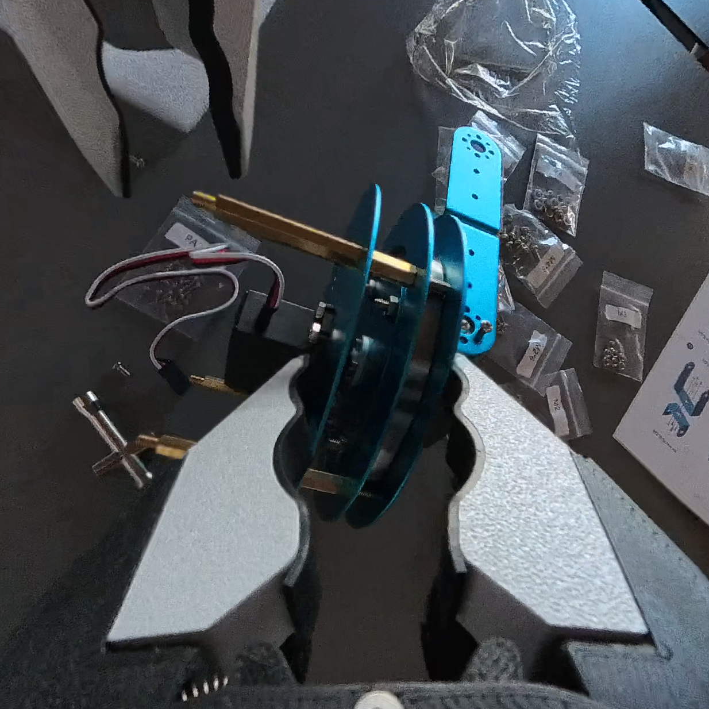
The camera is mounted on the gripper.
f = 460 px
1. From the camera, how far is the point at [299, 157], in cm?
26.2
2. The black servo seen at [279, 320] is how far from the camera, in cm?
16.2
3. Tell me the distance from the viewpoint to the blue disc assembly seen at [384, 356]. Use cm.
12.7
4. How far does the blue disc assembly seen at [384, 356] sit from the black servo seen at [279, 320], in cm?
4.9
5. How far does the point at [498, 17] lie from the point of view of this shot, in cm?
31.4
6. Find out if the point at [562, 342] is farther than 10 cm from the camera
yes
